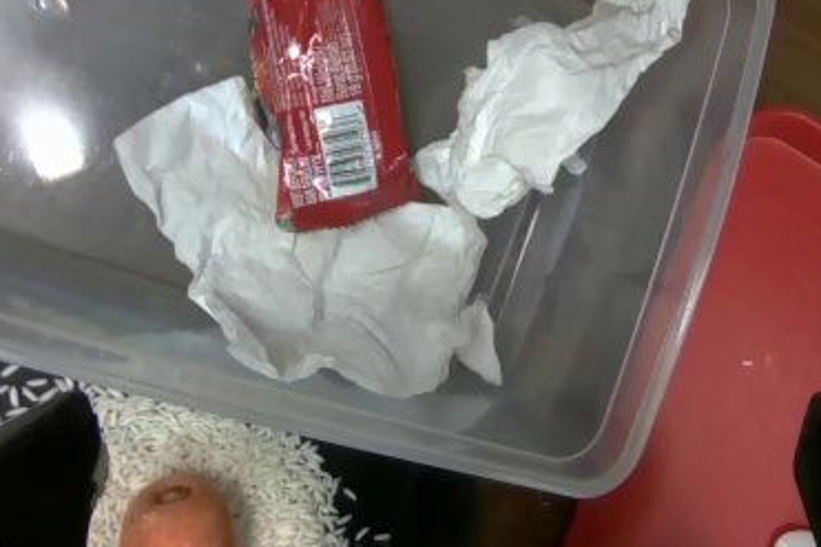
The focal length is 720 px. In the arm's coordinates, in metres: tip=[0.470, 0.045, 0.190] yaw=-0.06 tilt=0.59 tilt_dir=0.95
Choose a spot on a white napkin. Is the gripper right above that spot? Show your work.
White napkin: pixel (344, 297)
Spot straight below the gripper: (291, 288)
Gap right in the picture ≈ 0.020 m
Gap up in the picture ≈ -0.005 m
Picture right, in the arm's axes = (cos(yaw), sin(yaw)) = (cos(-0.06), sin(-0.06)) = (0.998, -0.060)
Picture up, in the arm's axes = (-sin(yaw), cos(yaw)) = (0.060, 0.998)
Move = gap right * picture right + gap up * picture up = 0.020 * (0.998, -0.060) + (-0.005) * (0.060, 0.998) = (0.020, -0.006) m
Target = tip + move = (0.470, 0.045) + (0.020, -0.006) = (0.490, 0.039) m
Distance to move = sqrt(0.020^2 + (-0.006)^2) = 0.021 m
Lined up (within 0.02 m)? 0.021 >= 0.02, so no
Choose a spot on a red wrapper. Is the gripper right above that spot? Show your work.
Red wrapper: pixel (324, 60)
Spot straight below the gripper: (291, 288)
Gap right in the picture ≈ 0.009 m
Gap up in the picture ≈ 0.079 m
Picture right, in the arm's axes = (cos(yaw), sin(yaw)) = (cos(-0.06), sin(-0.06)) = (0.998, -0.060)
Picture up, in the arm's axes = (-sin(yaw), cos(yaw)) = (0.060, 0.998)
Move = gap right * picture right + gap up * picture up = 0.009 * (0.998, -0.060) + 0.079 * (0.060, 0.998) = (0.014, 0.078) m
Target = tip + move = (0.470, 0.045) + (0.014, 0.078) = (0.484, 0.123) m
Distance to move = sqrt(0.014^2 + 0.078^2) = 0.079 m
Lined up (within 0.02 m)? 0.079 >= 0.02, so no
